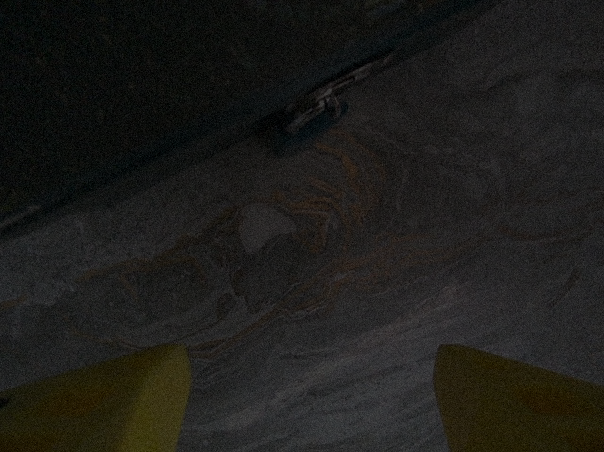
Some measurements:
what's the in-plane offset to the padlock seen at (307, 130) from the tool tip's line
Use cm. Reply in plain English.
The alignment correction needed for the padlock seen at (307, 130) in the end effector's frame is 0.0 cm to the left and 4.9 cm up.
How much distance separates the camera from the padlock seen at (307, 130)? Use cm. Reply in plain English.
Measured from the camera, the padlock seen at (307, 130) is 11.2 cm away.
